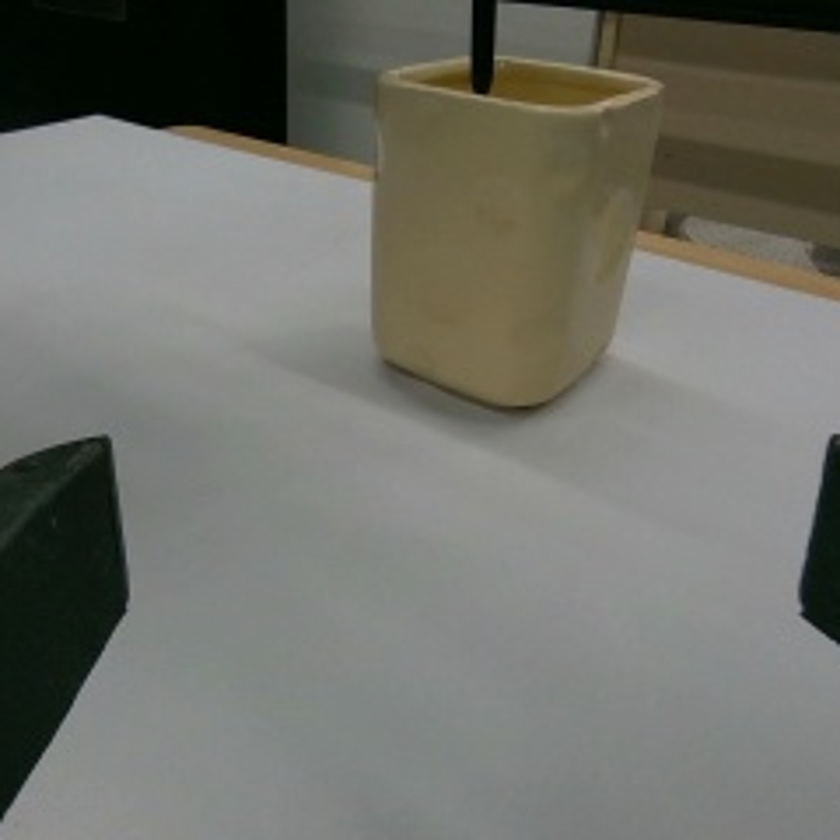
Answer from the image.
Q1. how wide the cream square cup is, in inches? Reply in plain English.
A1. Roughly 3.7 inches.

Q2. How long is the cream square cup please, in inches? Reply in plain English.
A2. I'd put the cream square cup at 5.3 inches.

